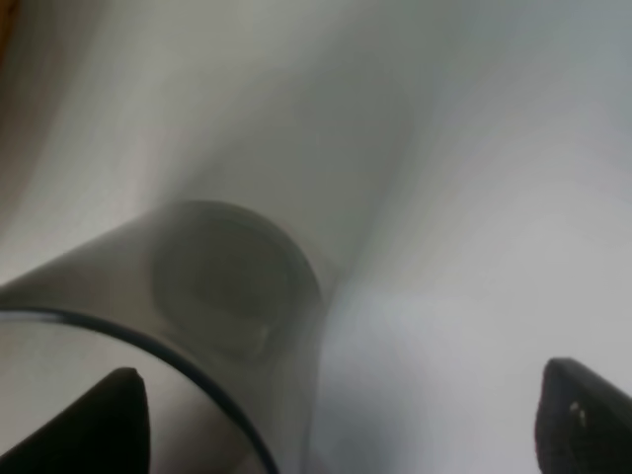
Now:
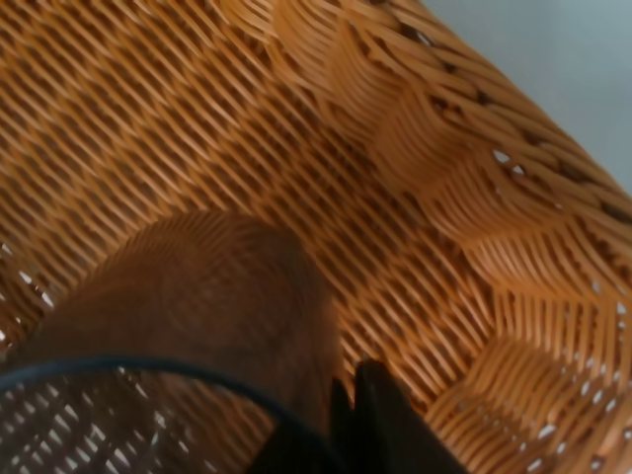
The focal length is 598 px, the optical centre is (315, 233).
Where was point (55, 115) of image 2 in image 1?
out of view
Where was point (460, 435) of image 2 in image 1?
out of view
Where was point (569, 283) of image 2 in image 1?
out of view
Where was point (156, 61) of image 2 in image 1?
out of view
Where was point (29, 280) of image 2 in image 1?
out of view
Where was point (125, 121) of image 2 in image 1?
out of view
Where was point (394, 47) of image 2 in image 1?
out of view
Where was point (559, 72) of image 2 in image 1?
out of view
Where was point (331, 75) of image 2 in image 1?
out of view
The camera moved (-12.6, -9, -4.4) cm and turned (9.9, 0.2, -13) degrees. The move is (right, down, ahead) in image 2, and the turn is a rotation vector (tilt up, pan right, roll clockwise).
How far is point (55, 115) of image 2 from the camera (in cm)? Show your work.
Match in image 1: out of view, so can't triangulate
Depth by eye: about 22.0 cm
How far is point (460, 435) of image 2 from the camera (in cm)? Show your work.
Match in image 1: out of view, so can't triangulate
Depth by eye: about 18.6 cm
